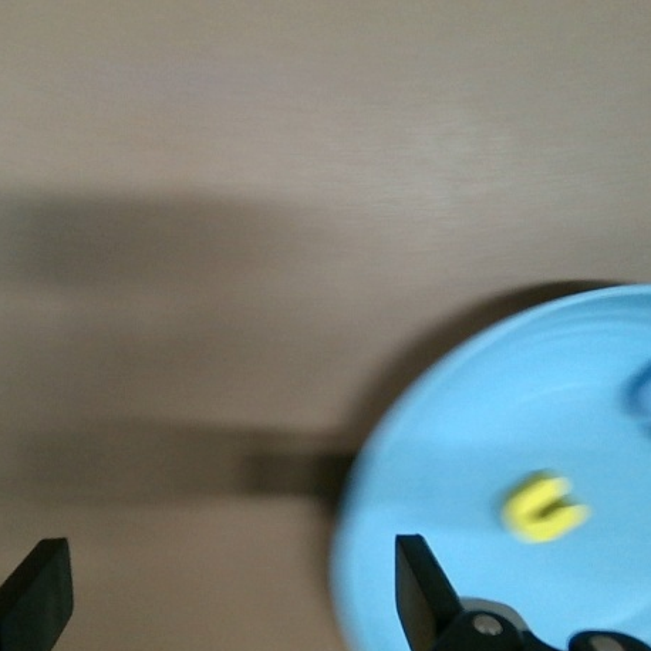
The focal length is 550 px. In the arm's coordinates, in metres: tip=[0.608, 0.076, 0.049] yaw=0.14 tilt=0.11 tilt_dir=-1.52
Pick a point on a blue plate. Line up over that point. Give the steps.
Blue plate: pixel (537, 394)
Going straight down, the gripper lands at: (242, 466)
Gap right in the picture ≈ 0.111 m
Gap up in the picture ≈ 0.030 m
Picture right, in the arm's axes = (cos(yaw), sin(yaw)) = (cos(0.14), sin(0.14)) = (0.990, 0.140)
Picture up, in the arm's axes = (-sin(yaw), cos(yaw)) = (-0.140, 0.990)
Move = gap right × picture right + gap up × picture up = 0.111 × (0.990, 0.140) + 0.030 × (-0.140, 0.990) = (0.106, 0.045) m
Target = tip + move = (0.608, 0.076) + (0.106, 0.045) = (0.714, 0.121) m
Length of the move = √(0.106² + 0.045²) = 0.115 m
Lined up already (within 0.02 m)? 0.115 ≥ 0.02, so no
